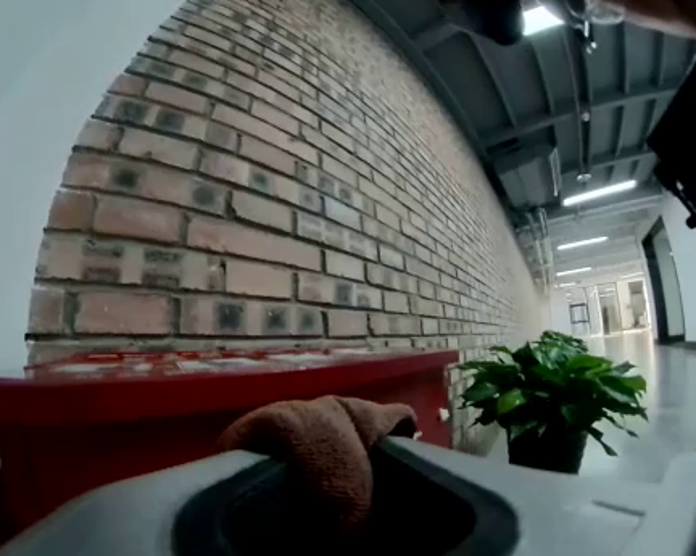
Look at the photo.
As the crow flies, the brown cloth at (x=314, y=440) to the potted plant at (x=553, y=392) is 67.2 cm.
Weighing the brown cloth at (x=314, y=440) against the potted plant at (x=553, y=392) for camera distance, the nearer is the brown cloth.
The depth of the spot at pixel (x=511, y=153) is 253.3 cm.
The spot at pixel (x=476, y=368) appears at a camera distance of 66.1 cm.
